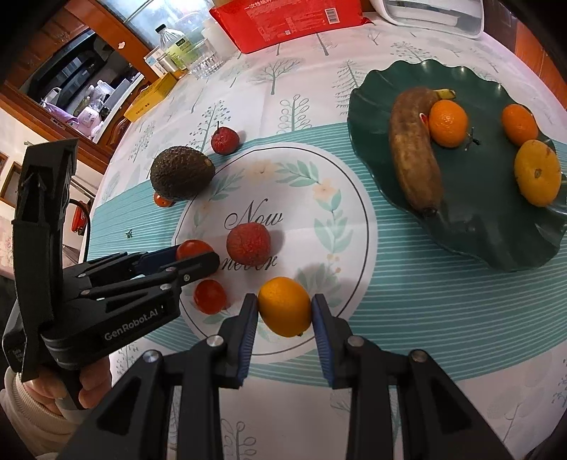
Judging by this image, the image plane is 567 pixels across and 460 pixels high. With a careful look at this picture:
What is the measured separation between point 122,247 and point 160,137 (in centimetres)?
22.2

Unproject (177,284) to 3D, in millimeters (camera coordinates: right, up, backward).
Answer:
(-65, -25, -118)

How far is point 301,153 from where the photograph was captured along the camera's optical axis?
19.2 cm

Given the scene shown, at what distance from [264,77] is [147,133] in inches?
11.76

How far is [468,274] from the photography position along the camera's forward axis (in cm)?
11.1

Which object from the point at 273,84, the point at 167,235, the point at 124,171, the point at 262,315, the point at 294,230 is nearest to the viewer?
the point at 262,315

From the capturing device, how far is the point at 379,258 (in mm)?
141

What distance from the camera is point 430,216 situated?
0.11m

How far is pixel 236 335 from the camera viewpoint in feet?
0.26

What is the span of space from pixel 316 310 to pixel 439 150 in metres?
0.16

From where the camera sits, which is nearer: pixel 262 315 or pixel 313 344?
pixel 262 315

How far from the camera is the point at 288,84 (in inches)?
9.36

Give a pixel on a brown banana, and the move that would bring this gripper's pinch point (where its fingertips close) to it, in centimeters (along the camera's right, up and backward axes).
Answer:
(413,151), offset (8.1, 9.5, 1.8)

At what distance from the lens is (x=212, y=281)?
16.4 cm

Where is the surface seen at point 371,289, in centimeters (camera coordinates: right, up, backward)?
(6.0, -3.2, -13.7)

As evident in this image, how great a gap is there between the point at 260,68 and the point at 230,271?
0.35 meters

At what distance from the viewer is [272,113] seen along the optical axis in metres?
0.23

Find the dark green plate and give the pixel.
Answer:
[471, 226]

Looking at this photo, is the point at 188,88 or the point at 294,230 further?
the point at 188,88
